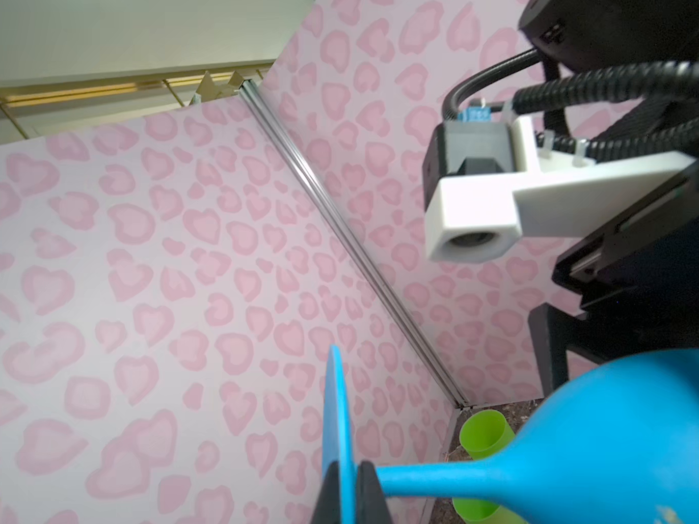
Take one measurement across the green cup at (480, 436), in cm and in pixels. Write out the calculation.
Physical span ≈ 8.5 cm
Edges: (463, 447), (506, 420)
Span in pixels = √((506 − 463)² + (447 − 420)²) = 51 px
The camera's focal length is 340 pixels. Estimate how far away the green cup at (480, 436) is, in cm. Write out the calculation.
Distance = focal length × physical span ÷ span in pixels = 340 × 8.5 ÷ 51 = 56.7 cm
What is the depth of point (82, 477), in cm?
42.1
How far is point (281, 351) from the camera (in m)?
0.667
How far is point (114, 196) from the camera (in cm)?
56.5
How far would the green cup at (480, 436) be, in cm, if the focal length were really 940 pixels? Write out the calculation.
Distance = focal length × physical span ÷ span in pixels = 940 × 8.5 ÷ 51 = 156.7 cm
